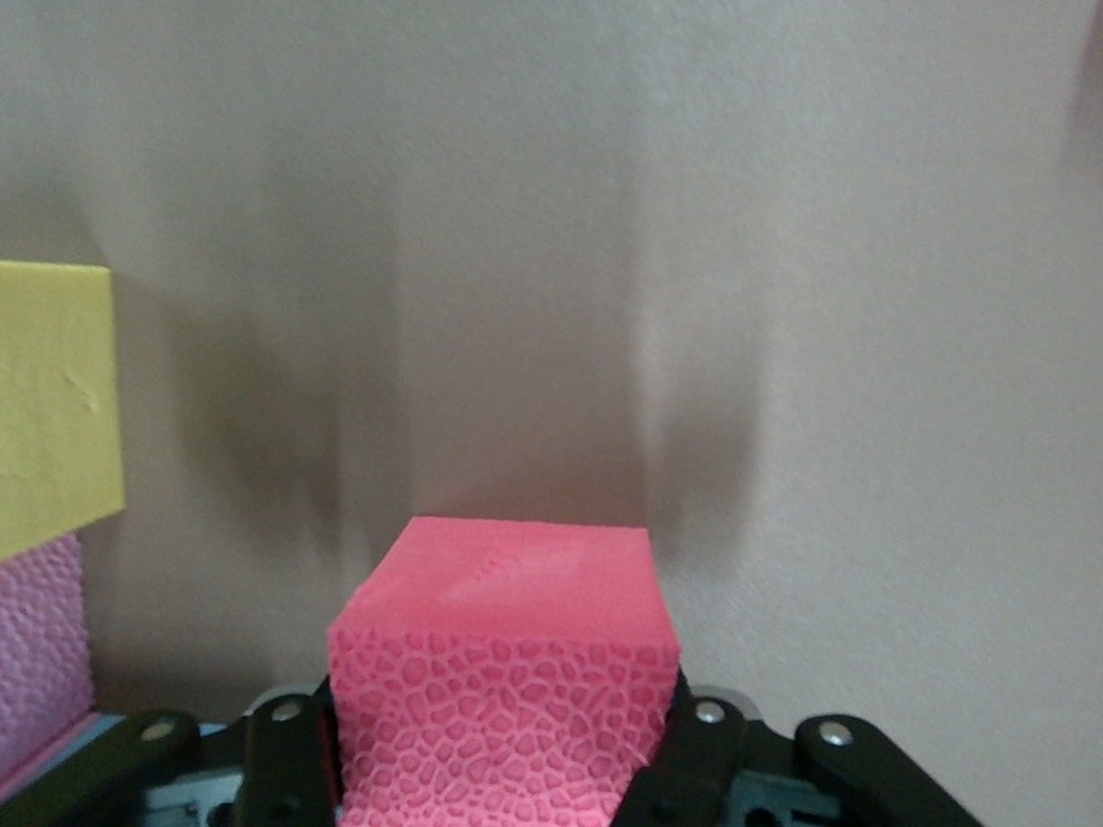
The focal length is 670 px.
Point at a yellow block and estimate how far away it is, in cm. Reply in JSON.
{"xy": [59, 404], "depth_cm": 15.1}
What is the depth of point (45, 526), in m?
0.149
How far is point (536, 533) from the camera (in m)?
0.162
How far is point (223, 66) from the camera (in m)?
0.153
